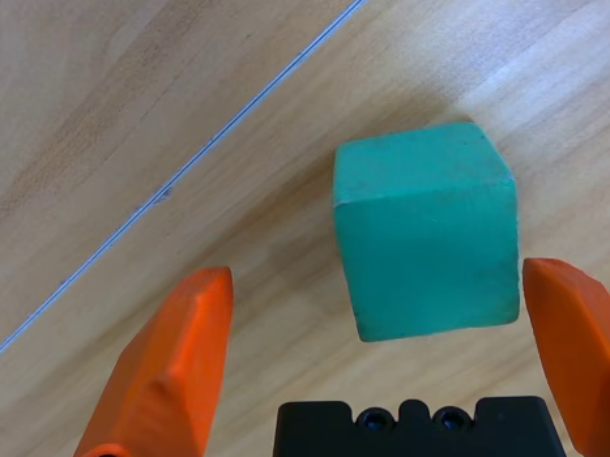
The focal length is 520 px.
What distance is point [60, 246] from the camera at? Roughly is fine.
17 centimeters
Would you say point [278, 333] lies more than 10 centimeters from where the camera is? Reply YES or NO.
YES
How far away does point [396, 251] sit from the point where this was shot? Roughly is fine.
11 centimeters
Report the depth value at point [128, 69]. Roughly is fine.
14 centimeters
